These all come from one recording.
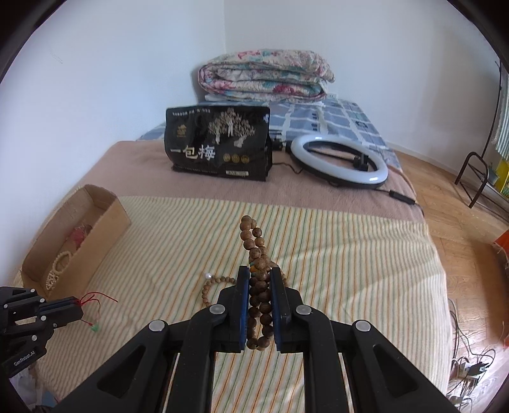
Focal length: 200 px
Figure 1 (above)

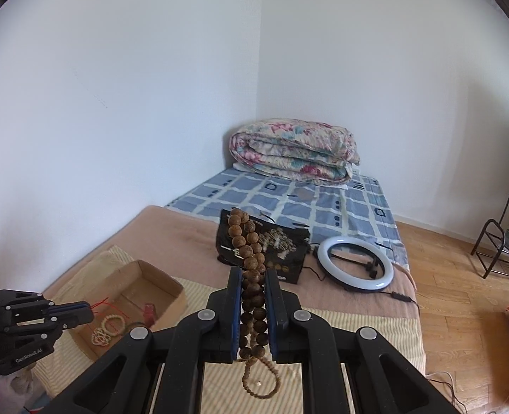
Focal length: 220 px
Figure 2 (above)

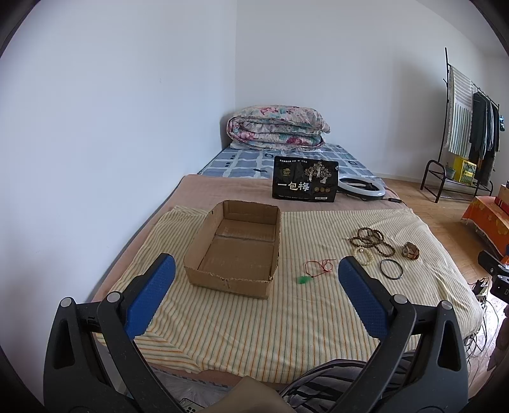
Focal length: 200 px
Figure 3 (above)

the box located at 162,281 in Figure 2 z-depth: 0.459 m
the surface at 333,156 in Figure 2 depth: 1.107 m
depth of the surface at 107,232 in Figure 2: 0.626 m
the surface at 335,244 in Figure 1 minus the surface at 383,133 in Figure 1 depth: -0.971 m
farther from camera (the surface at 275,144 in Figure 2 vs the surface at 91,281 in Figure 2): the surface at 275,144 in Figure 2
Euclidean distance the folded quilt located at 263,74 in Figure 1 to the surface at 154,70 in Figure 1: 0.564 m
